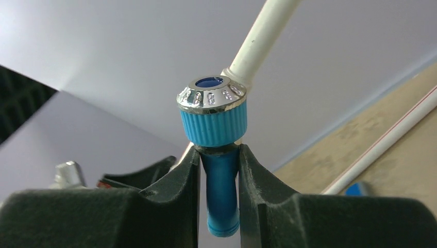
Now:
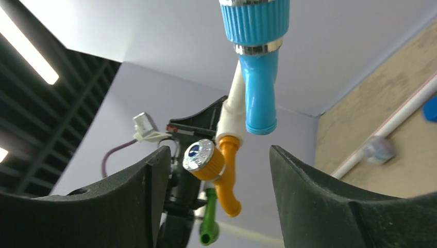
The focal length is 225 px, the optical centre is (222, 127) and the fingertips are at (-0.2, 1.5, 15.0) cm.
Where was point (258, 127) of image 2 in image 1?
[220, 230]
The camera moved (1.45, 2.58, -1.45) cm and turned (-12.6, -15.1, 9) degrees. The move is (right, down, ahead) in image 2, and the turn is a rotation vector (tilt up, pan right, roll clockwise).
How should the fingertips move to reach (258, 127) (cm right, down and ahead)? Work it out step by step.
Same point in image 1: (220, 230)
Lens distortion: small
With the camera's turn undone = (220, 230) rotated by (12.6, 15.1, -9) degrees = (291, 172)
Parallax in y = 172 - 127 = 45 px
Pixels from centre = 172 - 127 = 45 px
Depth = (focal length · move down - pixels from centre · move ahead) / parallax = (225 · 2.58 - 45 · (-1.45)) / 45 = (580.5 - (-65.25)) / 45 = 645.75 / 45 = 14.3 cm
Right of the camera = (x - centre x) · depth / focal length = (258 - 222) · 14.3 / 225 = 2.3 cm
Down from the camera = (y - centre y) · depth / focal length = (127 - 127) · 14.3 / 225 = 0.0 cm
Offset = (right, down, depth) - fingertips = (2.3, 0.0, 14.3) - (-0.2, 1.5, 15.0) = (2.5, -1.5, -0.7) cm
Between the fingers? maybe
